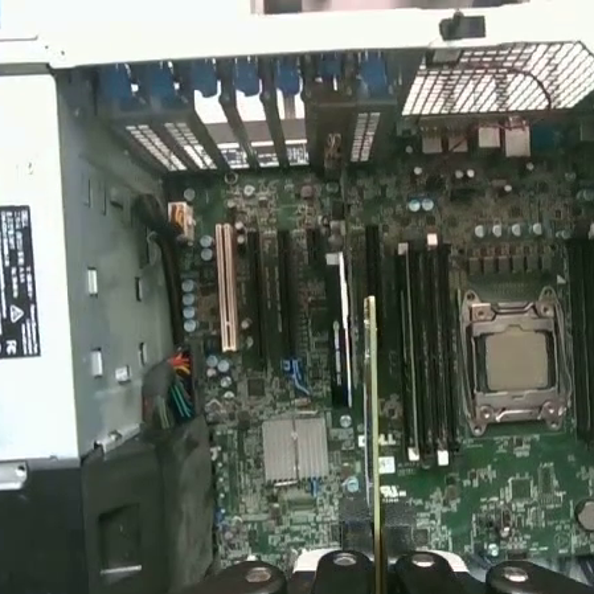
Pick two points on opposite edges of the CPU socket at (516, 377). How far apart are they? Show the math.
Real span ≈ 8.4 cm
Edges: (510, 302), (520, 421)
Apparent span = √((520 - 510)² + (421 - 302)²) = 119 px
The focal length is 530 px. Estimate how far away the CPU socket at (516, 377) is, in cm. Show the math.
Depth = focal length · real span / apparent span = 530 · 8.4 / 119 = 37.4 cm
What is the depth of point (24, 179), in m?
0.219
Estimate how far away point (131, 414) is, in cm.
28.3
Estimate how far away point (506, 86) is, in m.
0.298
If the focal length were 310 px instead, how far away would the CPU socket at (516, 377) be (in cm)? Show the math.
Depth = focal length · real span / apparent span = 310 · 8.4 / 119 = 21.9 cm
